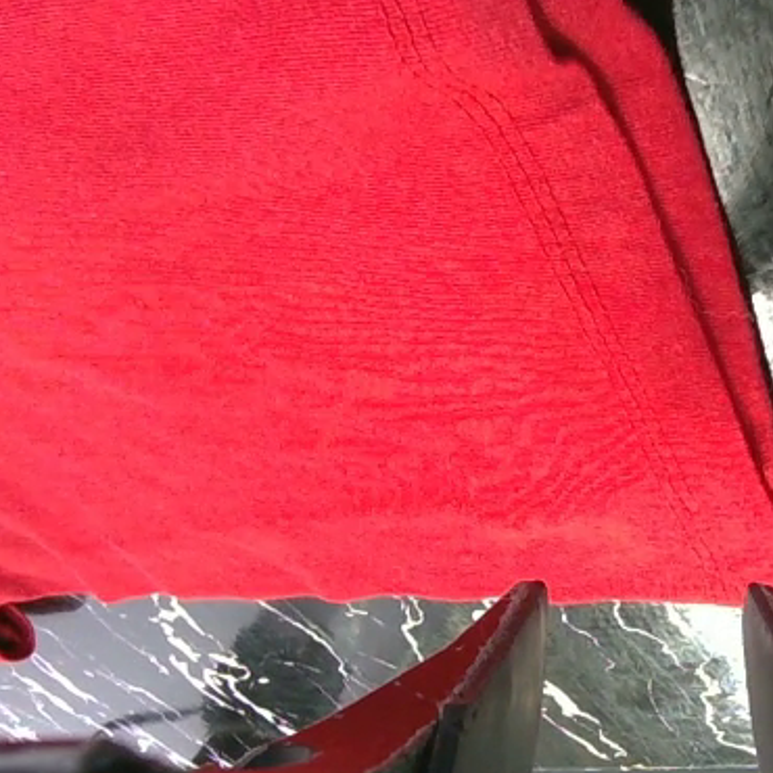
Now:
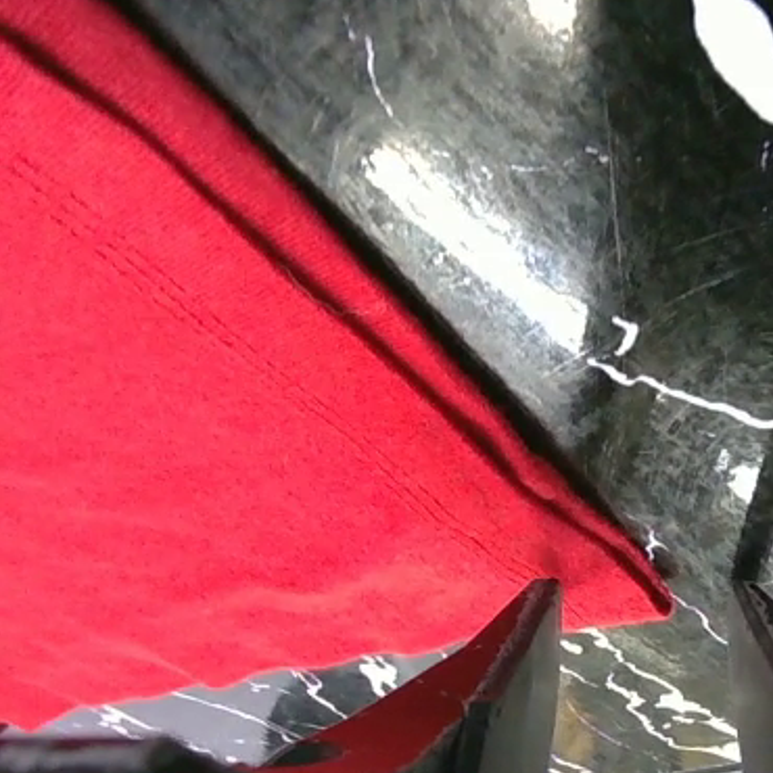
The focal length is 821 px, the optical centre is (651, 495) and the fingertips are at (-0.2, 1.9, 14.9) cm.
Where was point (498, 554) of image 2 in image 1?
[701, 527]
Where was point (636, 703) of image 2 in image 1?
[712, 692]
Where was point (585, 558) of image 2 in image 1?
out of view
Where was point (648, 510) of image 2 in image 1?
out of view
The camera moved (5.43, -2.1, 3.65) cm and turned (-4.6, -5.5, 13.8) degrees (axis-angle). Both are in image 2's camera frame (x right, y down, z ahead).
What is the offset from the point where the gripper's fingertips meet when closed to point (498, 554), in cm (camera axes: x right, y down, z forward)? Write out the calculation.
Same point in image 1: (701, 527)
Lens distortion: small
With the camera's turn undone = (701, 527) rotated by (4.6, 5.5, -13.8) degrees = (778, 439)
Parallax in x = 778 - 498 = 280 px
Pixels from centre = 778 - 651 = 127 px
Depth = (focal length * move right - pixels from centre * move ahead) / parallax = (821 * 5.43 - 127 * 3.65) / 280 = (4458.03 - 463.55) / 280 = 3994.48 / 280 = 14.3 cm
Right of the camera = (x - centre x) * depth / focal length = (498 - 651) * 14.3 / 821 = -2.7 cm
Down from the camera = (y - centre y) * depth / focal length = (554 - 495) * 14.3 / 821 = 1.0 cm
From the fingertips = (right, down, depth) - fingertips = (-2.7, 1.0, 14.3) - (-0.2, 1.9, 14.9) = (-2.5, -0.9, -0.6) cm
Between the fingers? maybe
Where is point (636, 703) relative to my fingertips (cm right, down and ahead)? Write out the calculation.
Same point in image 1: (712, 692)
Lens distortion: small
With the camera's turn undone = (712, 692) rotated by (4.6, 5.5, -13.8) degrees = (827, 597)
Parallax in x = 827 - 636 = 191 px
Pixels from centre = 827 - 651 = 176 px
Depth = (focal length * move right - pixels from centre * move ahead) / parallax = (821 * 5.43 - 176 * 3.65) / 191 = (4458.03 - 642.4) / 191 = 3815.63 / 191 = 20.0 cm
Right of the camera = (x - centre x) * depth / focal length = (636 - 651) * 20.0 / 821 = -0.4 cm
Down from the camera = (y - centre y) * depth / focal length = (703 - 495) * 20.0 / 821 = 5.1 cm
From the fingertips = (right, down, depth) - fingertips = (-0.4, 5.1, 20.0) - (-0.2, 1.9, 14.9) = (-0.2, 3.2, 5.1) cm
Between the fingers? no
